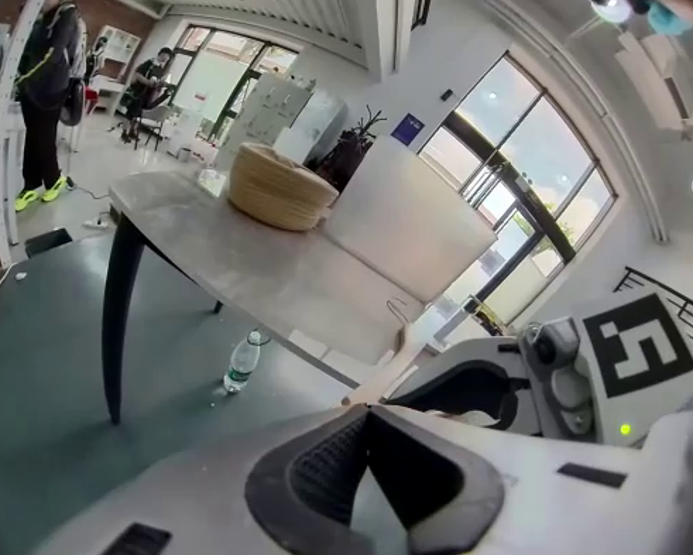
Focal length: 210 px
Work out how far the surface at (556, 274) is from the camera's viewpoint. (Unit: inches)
Its depth is about 124.0 inches.
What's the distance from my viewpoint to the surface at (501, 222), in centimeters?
The surface at (501, 222) sits about 319.9 centimeters away.
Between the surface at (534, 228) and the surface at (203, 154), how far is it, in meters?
About 6.000 meters, straight-line.
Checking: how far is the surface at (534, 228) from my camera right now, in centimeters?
It's about 306.3 centimeters away.
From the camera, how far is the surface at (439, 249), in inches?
17.7 inches from the camera.
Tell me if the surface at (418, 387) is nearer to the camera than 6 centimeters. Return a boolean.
false
